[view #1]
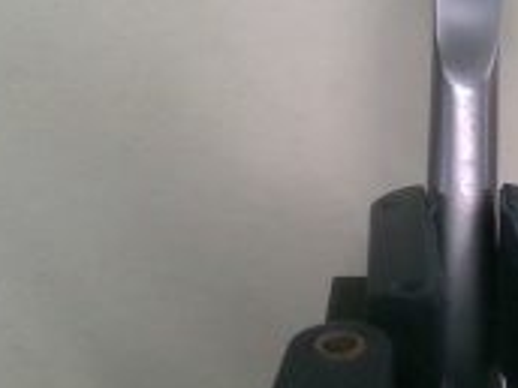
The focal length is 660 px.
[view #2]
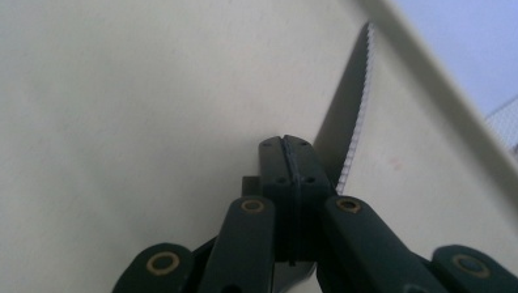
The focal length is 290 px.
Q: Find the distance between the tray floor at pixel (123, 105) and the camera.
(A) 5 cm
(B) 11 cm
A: (B)
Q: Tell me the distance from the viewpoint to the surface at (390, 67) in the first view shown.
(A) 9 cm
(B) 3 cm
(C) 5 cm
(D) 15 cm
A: (D)
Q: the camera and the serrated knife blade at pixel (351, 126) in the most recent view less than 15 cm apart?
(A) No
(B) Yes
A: (B)
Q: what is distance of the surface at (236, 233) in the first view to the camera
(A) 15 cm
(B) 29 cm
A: (A)
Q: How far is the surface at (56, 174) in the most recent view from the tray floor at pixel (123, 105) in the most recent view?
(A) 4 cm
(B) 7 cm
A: (A)
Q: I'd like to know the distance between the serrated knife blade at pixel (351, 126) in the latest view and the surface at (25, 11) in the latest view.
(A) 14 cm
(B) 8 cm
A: (A)
